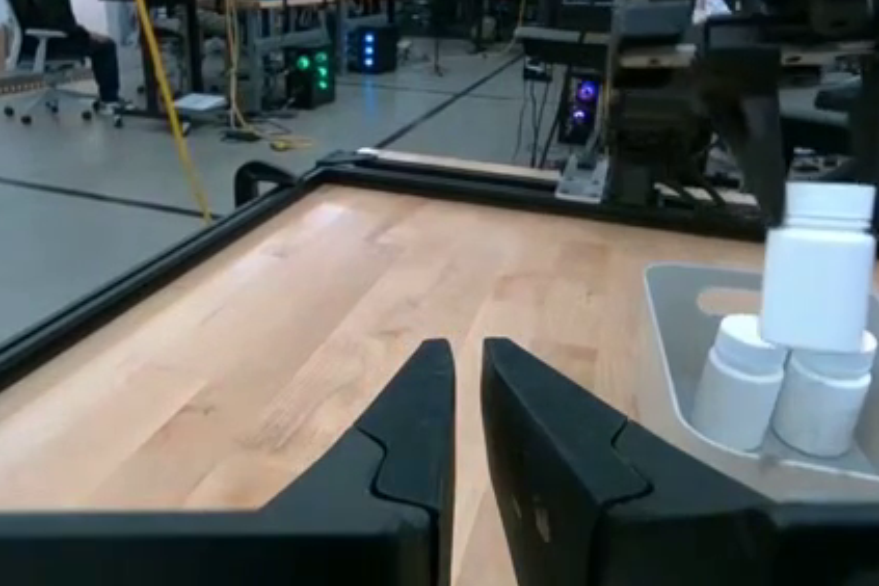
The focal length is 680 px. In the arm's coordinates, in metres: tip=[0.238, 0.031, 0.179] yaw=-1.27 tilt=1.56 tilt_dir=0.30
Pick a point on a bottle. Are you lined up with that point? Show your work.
Bottle: pixel (821, 267)
Spot straight below the gripper: below the picture
Offset right in the picture ≈ 0.167 m
Offset up in the picture ≈ 0.161 m
Picture right, in the arm's axes = (cos(yaw), sin(yaw)) = (cos(-1.27), sin(-1.27)) = (0.296, -0.955)
Picture up, in the arm's axes = (-sin(yaw), cos(yaw)) = (0.955, 0.296)
Move = offset right · picture right + offset up · picture up = 0.167 · (0.296, -0.955) + 0.161 · (0.955, 0.296) = (0.203, -0.112) m
Goal = tip + move = (0.238, 0.031) + (0.203, -0.112) = (0.441, -0.081) m
Distance to move = √(0.203² + (-0.112)²) = 0.232 m
Lined up (within 0.02 m)? 0.232 ≥ 0.02, so no
